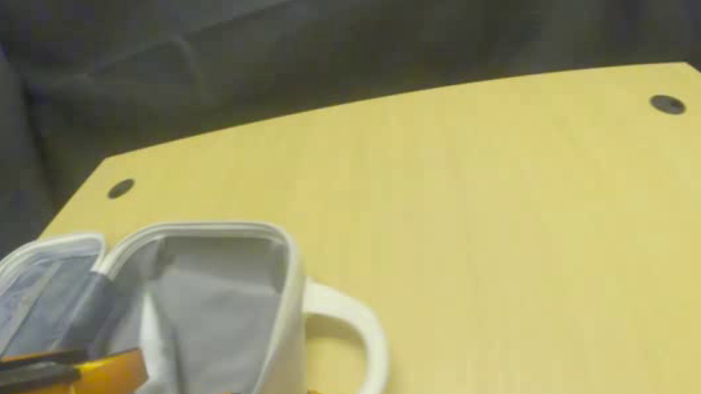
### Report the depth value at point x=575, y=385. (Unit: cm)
approximately 25.0 cm

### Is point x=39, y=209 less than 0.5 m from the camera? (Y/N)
N

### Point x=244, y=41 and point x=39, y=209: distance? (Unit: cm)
approximately 74.6 cm

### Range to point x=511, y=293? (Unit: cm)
approximately 33.2 cm

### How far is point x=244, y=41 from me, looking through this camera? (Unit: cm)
approximately 74.5 cm

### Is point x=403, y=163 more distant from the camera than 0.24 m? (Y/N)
Y

